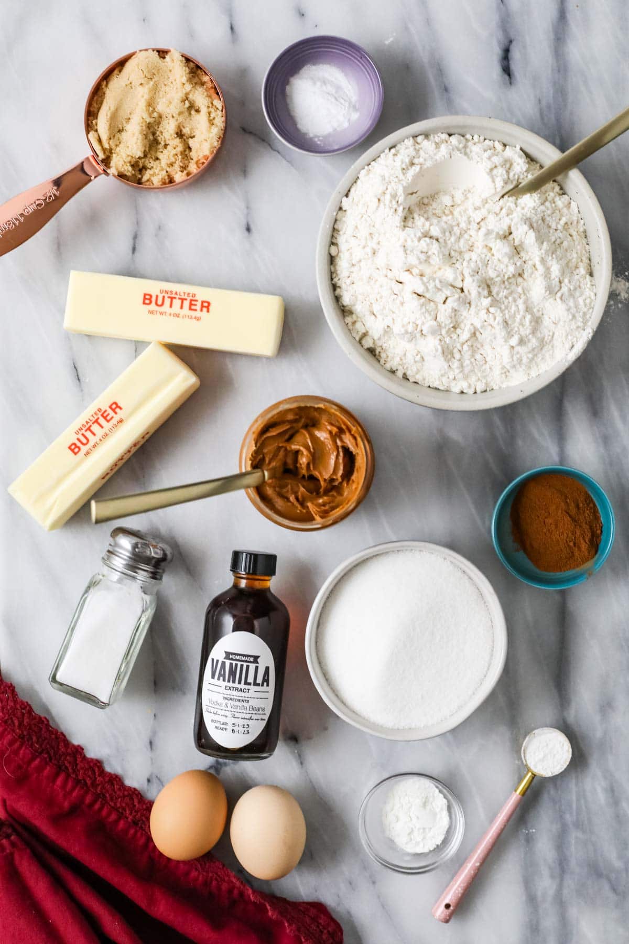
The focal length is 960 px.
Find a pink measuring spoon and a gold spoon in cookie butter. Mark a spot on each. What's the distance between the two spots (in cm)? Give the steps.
Pink measuring spoon: at (534, 756), depth ≈ 57.4 cm
Gold spoon in cookie butter: at (173, 495), depth ≈ 45.0 cm
Difference in the image plane ≈ 25.4 cm
Depth difference = 57.4 - 45.0 = 12.4 cm
Straight-line distance = √(difference in the image plane² + depth difference²) = √(25.4² + 12.4²) = 28.3 cm
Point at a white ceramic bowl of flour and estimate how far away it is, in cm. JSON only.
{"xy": [572, 190], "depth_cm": 51.3}
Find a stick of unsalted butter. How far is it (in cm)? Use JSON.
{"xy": [173, 312], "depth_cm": 55.7}
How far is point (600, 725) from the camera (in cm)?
58.5
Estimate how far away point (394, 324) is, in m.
0.505
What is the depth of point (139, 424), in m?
0.557
